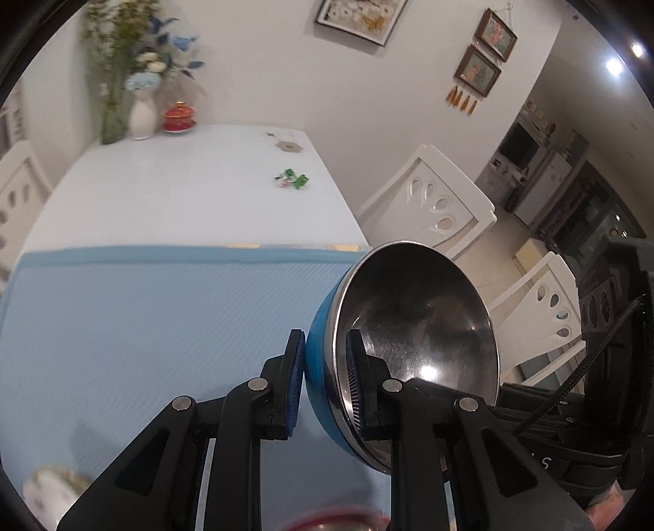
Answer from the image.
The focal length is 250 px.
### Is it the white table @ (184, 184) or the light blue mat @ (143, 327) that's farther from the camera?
The white table is farther.

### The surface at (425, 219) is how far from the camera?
Roughly 68.5 centimeters.

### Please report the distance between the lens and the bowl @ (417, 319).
Around 15.8 centimeters.

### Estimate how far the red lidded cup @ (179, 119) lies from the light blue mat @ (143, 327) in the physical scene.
Around 62.7 centimeters.

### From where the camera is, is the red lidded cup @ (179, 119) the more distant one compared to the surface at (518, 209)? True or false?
false

